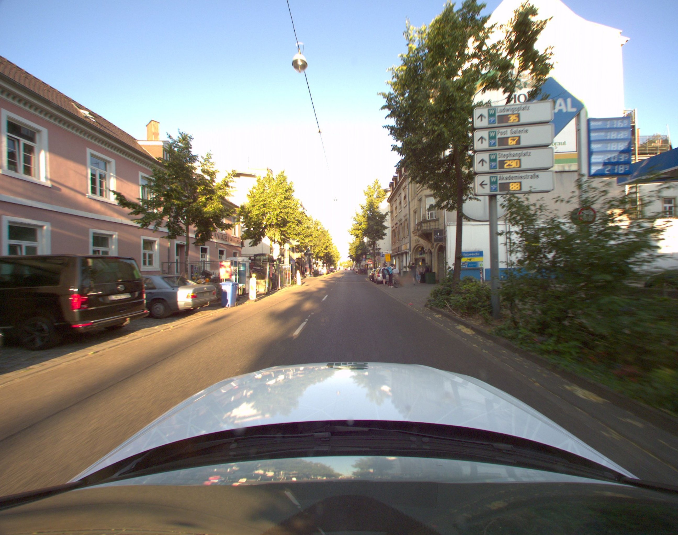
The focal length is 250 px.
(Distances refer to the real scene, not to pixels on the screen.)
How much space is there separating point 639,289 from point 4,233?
17024 mm

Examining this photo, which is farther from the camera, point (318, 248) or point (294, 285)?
point (318, 248)

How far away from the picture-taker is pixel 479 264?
18.2 metres

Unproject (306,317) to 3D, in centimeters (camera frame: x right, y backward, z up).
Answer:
(-117, -804, -160)

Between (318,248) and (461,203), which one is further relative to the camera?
(318,248)

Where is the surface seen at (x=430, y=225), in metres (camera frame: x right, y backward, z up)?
(7.04, -20.48, 3.22)

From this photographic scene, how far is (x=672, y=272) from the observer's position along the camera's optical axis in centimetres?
282

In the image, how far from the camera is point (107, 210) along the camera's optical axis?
1312cm

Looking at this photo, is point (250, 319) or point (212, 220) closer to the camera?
point (250, 319)

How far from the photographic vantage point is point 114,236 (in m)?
13.4

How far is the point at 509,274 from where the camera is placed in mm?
5318

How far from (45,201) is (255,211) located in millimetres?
12677

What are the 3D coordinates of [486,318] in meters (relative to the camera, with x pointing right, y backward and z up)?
(3.39, -6.03, -1.23)

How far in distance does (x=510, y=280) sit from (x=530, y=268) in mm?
677

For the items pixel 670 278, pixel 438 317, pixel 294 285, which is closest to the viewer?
pixel 670 278

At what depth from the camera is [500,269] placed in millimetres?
4741

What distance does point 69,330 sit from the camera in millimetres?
5103

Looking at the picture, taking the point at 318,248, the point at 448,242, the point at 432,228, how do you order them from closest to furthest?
the point at 448,242 → the point at 432,228 → the point at 318,248

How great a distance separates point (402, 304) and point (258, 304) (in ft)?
20.7

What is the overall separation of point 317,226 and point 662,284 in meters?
49.1

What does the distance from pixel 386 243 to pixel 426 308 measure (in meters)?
46.2

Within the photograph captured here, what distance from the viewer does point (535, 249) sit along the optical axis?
4822 mm

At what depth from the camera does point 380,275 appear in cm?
2356
